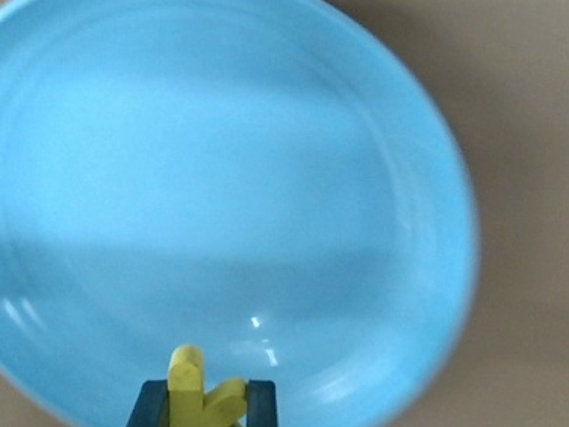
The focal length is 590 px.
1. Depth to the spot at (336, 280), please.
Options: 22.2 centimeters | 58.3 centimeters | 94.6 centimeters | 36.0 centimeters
22.2 centimeters
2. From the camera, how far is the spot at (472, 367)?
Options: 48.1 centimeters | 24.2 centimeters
24.2 centimeters
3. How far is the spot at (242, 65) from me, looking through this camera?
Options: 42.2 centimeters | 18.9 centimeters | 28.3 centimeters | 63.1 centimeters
18.9 centimeters
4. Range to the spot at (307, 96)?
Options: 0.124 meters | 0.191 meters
0.191 meters
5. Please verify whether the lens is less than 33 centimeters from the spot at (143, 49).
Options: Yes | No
Yes
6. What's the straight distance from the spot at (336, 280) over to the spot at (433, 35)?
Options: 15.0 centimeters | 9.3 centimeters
9.3 centimeters
